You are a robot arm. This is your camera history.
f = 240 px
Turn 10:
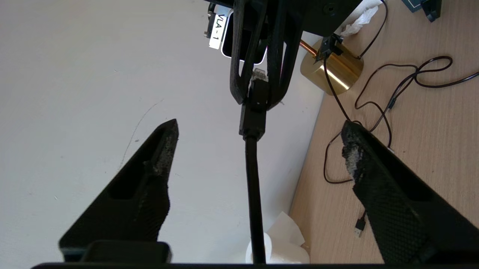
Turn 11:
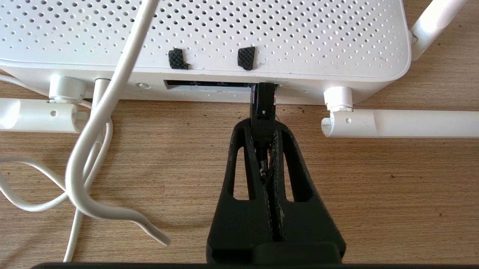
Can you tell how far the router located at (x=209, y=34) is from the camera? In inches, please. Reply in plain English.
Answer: It's about 4.3 inches away.
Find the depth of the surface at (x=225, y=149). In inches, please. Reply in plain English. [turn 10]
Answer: It's 21.7 inches away.
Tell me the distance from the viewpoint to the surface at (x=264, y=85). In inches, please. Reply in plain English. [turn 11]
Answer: Approximately 4.5 inches.
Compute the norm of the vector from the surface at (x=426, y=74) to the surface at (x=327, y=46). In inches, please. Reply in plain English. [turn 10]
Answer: About 8.5 inches apart.
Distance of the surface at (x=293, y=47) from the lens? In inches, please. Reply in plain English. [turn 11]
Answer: Looks like 4.4 inches.
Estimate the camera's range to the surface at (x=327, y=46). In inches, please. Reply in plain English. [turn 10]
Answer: 22.7 inches from the camera.
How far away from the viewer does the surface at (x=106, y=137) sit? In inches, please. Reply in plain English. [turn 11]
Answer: Roughly 5.2 inches from the viewpoint.
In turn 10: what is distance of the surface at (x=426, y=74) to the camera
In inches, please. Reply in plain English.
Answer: I'd estimate 17.7 inches.
